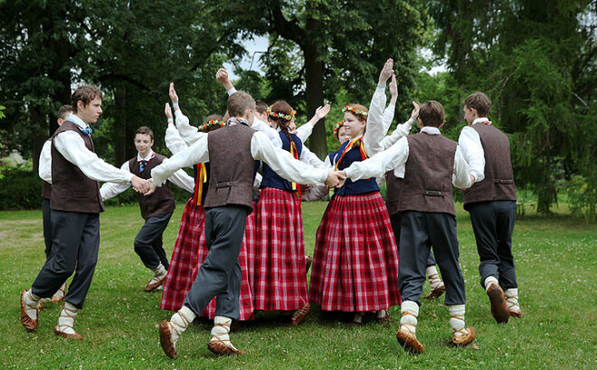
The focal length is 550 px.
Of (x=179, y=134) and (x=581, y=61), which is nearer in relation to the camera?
(x=179, y=134)

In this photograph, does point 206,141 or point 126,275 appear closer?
point 206,141

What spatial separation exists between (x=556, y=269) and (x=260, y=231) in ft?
17.3

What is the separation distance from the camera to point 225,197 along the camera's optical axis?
418cm

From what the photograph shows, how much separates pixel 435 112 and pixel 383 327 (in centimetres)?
208

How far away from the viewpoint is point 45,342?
185 inches

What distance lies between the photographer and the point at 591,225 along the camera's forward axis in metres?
14.0

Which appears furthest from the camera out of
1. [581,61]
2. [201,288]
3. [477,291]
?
[581,61]

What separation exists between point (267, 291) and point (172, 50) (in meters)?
17.5

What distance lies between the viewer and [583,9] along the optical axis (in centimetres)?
1375

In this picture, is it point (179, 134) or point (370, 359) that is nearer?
point (370, 359)

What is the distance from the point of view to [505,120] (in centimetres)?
1452

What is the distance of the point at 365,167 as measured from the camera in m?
4.37

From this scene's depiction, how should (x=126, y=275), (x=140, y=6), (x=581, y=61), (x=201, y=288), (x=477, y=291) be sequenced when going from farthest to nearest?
(x=140, y=6)
(x=581, y=61)
(x=126, y=275)
(x=477, y=291)
(x=201, y=288)

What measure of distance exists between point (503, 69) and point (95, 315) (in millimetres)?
11959

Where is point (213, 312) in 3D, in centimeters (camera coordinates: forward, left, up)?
(514, 80, -120)

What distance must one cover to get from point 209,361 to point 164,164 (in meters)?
1.60

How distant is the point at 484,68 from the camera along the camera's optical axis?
15.2 metres

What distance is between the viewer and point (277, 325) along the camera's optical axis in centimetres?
534

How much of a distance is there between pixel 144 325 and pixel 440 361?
2.78m

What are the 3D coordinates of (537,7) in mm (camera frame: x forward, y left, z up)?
(14859, -6493, 4811)

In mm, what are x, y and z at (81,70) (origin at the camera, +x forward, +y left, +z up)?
(19688, 7789, 4130)

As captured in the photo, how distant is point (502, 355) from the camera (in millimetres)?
4277
